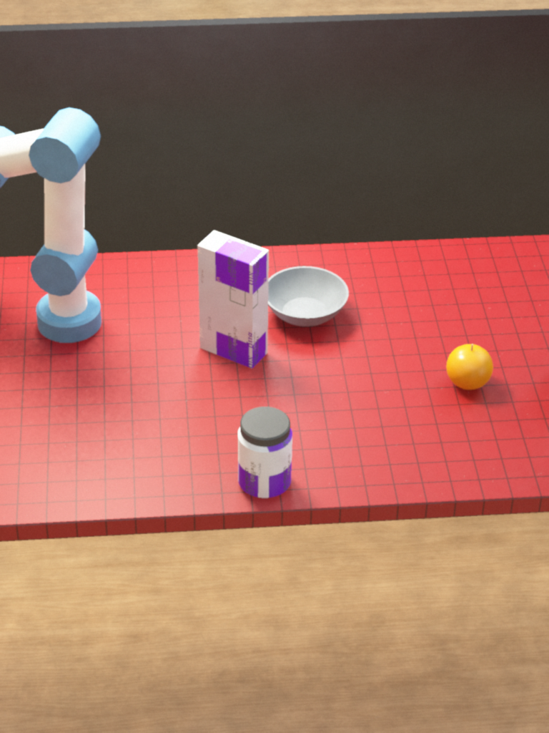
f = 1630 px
**Question:** For this image, determine the depth of the bowl seen at (x=306, y=295).
**Answer:** Looks like 2.39 m.

**Question:** distance from camera to the jar seen at (x=264, y=452)?
**Answer:** Roughly 2.02 m from the viewpoint.

**Question:** Depth to point (x=257, y=356), please.
**Answer:** Somewhere near 2.27 m.

**Question:** Please give distance of the jar seen at (x=264, y=452) from the bowl seen at (x=306, y=295).
**Answer:** Roughly 0.44 m in a straight line.

**Question:** What's the range from the camera to point (x=239, y=288)?
**Answer:** That's 2.20 m.

**Question:** How far do you reckon point (x=345, y=285) is from the box seen at (x=233, y=298)?
**Answer:** I get 0.22 m.

**Question:** How do the box seen at (x=233, y=298) and point (x=369, y=237) compare, which is closer to the camera?
**Answer:** It's the box seen at (x=233, y=298).

**Question:** How far is point (x=43, y=258) from me, looking through this camera?
**Answer:** The camera is 2.23 m from point (x=43, y=258).

